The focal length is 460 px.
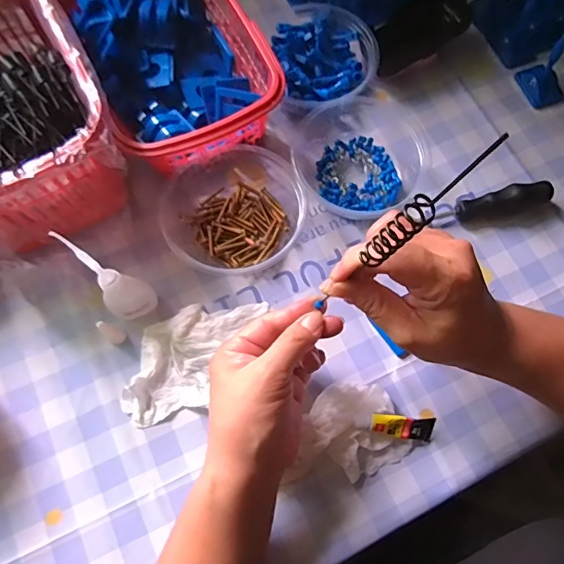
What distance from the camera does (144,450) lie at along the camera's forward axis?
361 mm

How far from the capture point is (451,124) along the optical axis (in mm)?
454

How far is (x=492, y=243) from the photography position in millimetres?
406

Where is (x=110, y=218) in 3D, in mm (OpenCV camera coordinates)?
(-148, -54, 426)

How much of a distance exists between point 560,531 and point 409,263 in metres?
0.196

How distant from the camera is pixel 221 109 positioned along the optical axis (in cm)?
44.2

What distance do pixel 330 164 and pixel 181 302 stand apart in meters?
0.183

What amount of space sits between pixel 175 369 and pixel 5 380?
13.3cm

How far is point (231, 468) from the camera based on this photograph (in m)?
0.275

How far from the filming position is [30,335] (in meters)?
0.401

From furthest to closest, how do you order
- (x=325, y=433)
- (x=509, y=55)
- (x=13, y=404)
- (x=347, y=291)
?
(x=509, y=55) → (x=13, y=404) → (x=325, y=433) → (x=347, y=291)

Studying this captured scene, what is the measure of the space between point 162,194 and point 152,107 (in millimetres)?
84

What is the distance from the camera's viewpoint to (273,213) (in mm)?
417

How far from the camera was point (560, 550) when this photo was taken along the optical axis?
0.246 m

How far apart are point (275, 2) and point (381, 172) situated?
242 millimetres

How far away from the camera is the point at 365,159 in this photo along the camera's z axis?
436mm

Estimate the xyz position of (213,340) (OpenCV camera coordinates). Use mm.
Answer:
(-55, 49, 383)

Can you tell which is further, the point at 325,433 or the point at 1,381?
the point at 1,381

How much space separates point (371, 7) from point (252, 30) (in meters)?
0.155

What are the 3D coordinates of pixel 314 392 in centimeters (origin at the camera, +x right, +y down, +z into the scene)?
(2.7, 9.1, 37.3)

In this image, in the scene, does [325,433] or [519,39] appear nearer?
[325,433]

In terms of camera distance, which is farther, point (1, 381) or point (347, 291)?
point (1, 381)

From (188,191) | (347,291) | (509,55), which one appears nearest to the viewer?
(347,291)
